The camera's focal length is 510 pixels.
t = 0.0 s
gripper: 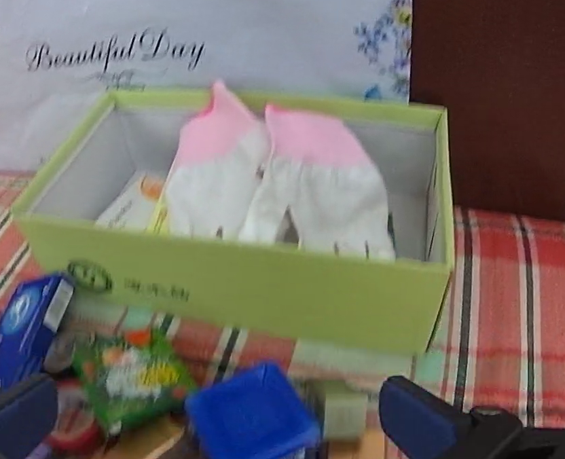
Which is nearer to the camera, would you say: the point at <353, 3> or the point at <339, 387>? the point at <339, 387>
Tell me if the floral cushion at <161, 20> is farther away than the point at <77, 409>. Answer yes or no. yes
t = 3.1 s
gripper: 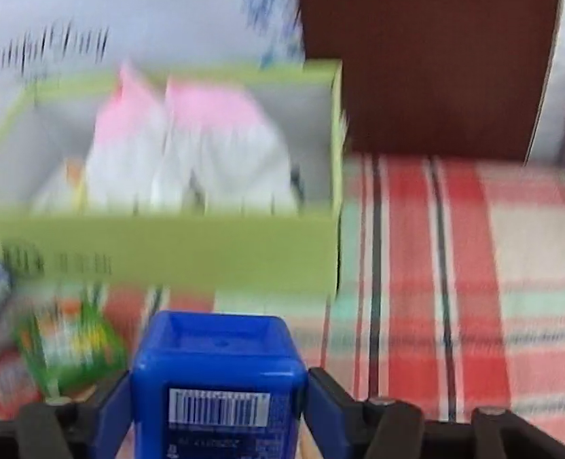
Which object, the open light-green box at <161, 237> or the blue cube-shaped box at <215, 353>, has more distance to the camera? the open light-green box
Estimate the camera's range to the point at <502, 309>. 328 mm
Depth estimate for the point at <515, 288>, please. 337 mm
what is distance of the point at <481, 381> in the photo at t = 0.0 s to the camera 300 mm
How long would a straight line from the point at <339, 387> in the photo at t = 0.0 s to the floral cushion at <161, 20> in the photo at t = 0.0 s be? 292 mm
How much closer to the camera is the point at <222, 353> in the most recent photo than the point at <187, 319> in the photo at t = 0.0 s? 222 mm
